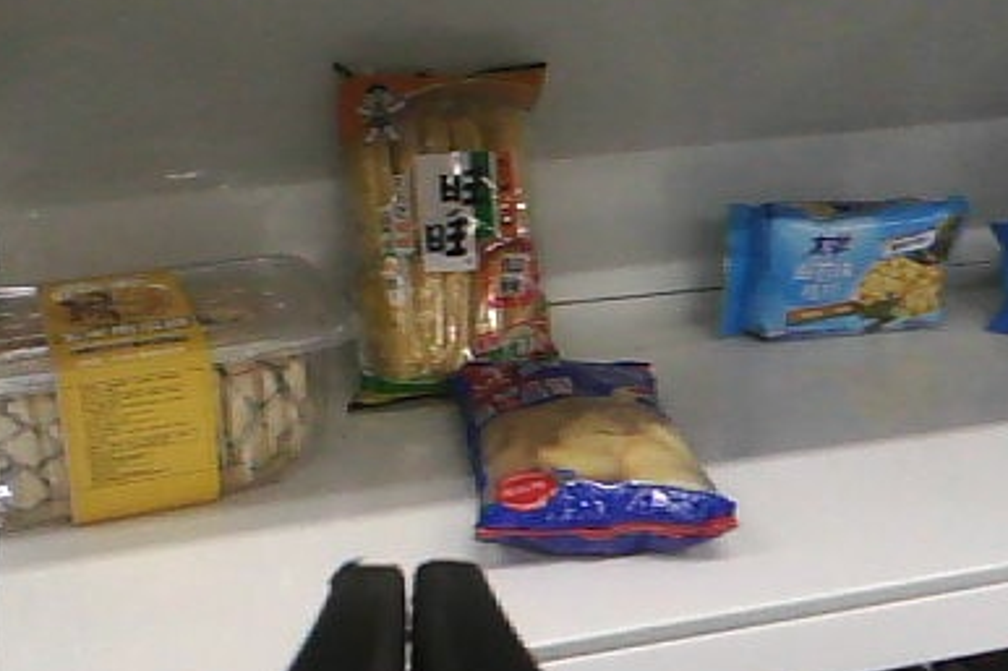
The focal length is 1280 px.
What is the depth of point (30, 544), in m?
0.620
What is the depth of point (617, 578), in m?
0.569
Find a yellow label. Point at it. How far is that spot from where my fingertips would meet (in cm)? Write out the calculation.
Where the fingertips would meet: at (404, 661), depth ≈ 12.0 cm
Yellow label: at (129, 343), depth ≈ 60.8 cm
Forward = object depth − fingertip depth = 60.8 − 12.0 = 48.8 cm
Right of the fingertips ≈ -13.0 cm
Down from the fingertips ≈ -3.0 cm
Straight-line distance = √(forward² + right² + down²) = √(48.8² + (-13.0)² + (-3.0)²) = 50.6 cm
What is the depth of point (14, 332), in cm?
64.2
